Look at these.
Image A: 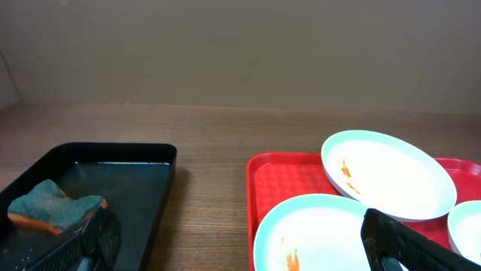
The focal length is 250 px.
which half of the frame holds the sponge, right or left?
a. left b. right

a

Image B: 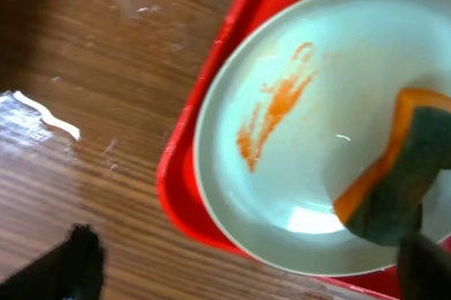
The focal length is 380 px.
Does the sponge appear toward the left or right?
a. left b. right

b

